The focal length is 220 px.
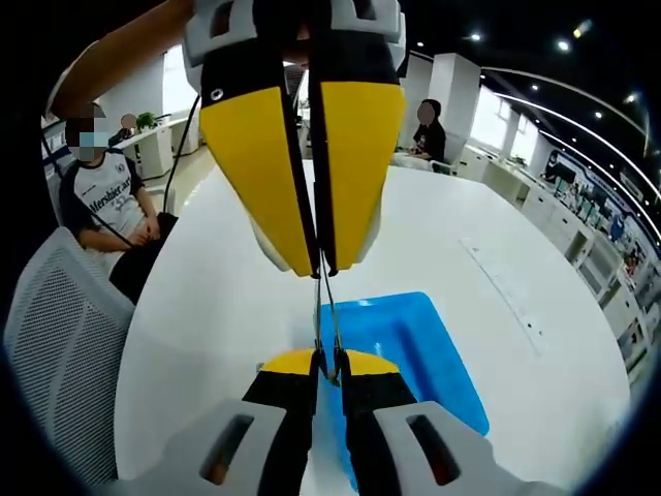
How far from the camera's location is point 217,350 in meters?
0.189

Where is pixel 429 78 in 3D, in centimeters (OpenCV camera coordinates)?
(194.8, -355.5, 304.4)

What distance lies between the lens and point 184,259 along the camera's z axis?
0.279 m

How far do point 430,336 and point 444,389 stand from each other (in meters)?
0.060

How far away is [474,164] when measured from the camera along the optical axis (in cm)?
251.8

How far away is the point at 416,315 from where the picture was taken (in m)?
0.222

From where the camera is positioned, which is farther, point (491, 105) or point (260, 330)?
point (491, 105)

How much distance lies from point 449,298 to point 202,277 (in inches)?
13.91

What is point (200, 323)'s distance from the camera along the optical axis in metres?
0.209

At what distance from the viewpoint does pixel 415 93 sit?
3291mm

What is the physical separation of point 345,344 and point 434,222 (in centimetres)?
35.9

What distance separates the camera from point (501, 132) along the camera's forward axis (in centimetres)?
328.5

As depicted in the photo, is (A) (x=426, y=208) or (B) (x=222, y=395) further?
(A) (x=426, y=208)

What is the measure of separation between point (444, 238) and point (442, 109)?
4.041 meters

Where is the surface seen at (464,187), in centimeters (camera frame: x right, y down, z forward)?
(52.0, -26.0, 72.7)

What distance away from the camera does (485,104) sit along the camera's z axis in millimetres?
2898

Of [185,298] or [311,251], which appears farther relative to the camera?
[185,298]

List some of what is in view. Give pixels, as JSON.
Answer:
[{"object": "tweezers", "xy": [318, 312]}]
